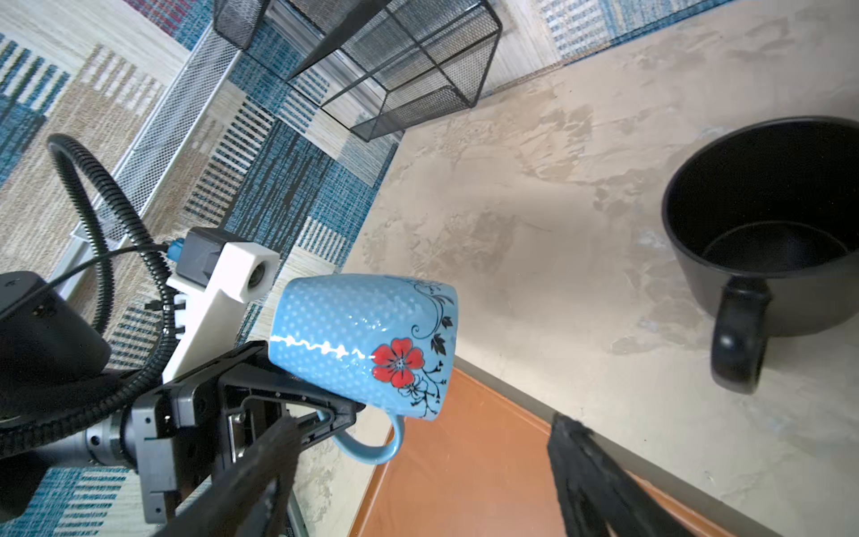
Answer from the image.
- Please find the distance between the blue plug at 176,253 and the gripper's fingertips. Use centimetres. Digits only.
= 19.1
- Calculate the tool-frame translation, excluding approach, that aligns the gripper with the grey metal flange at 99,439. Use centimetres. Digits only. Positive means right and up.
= [-19.3, -8.1]
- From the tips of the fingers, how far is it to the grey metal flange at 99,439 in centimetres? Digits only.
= 21.7
